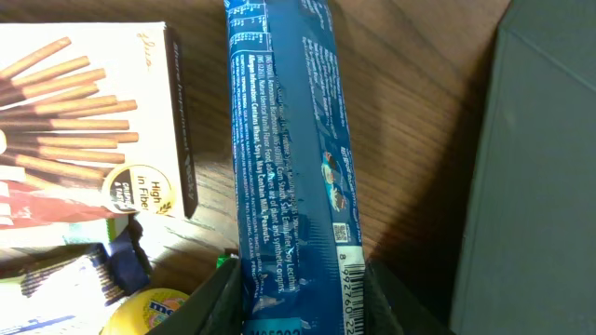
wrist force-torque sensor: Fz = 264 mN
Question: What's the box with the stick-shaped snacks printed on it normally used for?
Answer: It's for packaging and storing food.

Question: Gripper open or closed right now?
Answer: It's partly open, with the fingertips apart on either side of the blue packet.

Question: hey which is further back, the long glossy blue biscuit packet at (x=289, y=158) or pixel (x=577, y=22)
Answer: Pixel (x=577, y=22)

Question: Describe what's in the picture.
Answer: A glossy blue packet sits between two dark gripper fingertips above a brown wood-look surface, with a food box and other colourful packages on the left and a plain grey-green object on the right.

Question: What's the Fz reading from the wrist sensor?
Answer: 264 mN

